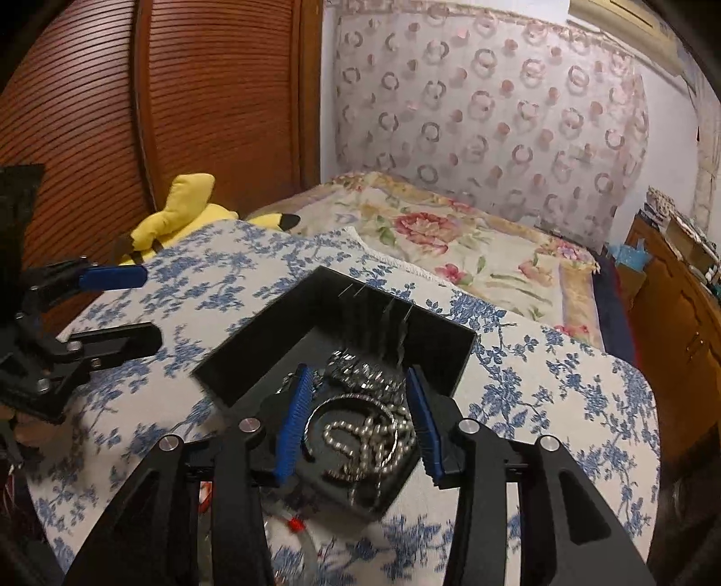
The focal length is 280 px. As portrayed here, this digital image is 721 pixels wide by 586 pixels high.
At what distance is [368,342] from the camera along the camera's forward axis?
8.47 inches

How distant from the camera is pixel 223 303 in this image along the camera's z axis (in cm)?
26.5

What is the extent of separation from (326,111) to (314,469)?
2.292 metres

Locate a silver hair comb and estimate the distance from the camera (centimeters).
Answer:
(360, 368), 20.8 centimeters

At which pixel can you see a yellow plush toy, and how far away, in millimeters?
(180, 211), 510 millimeters

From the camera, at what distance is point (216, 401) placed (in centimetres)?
12.7

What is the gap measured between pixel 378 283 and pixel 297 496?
218 millimetres

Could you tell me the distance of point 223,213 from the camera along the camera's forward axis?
1.999 feet

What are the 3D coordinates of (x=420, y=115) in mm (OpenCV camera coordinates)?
(428, -1311, 1568)

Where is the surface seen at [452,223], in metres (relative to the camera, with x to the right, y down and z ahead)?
(0.382, -0.332, 1.061)

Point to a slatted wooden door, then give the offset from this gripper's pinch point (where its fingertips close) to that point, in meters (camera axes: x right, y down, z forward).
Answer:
[180,112], offset (-0.555, -0.629, 0.440)

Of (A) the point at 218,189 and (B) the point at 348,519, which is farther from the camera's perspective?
(A) the point at 218,189

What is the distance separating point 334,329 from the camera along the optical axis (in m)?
0.230

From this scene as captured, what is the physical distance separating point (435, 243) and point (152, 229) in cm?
85.2

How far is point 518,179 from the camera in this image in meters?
1.521

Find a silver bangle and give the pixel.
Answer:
[360,432]

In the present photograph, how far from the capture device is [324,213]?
0.978m

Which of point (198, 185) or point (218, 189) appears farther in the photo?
point (218, 189)

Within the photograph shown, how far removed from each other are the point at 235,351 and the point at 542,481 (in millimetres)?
172

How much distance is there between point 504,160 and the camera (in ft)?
4.906

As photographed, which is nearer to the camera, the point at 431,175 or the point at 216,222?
the point at 216,222

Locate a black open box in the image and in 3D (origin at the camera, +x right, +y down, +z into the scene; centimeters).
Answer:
[270,342], at (-6.4, 2.8, 19.3)
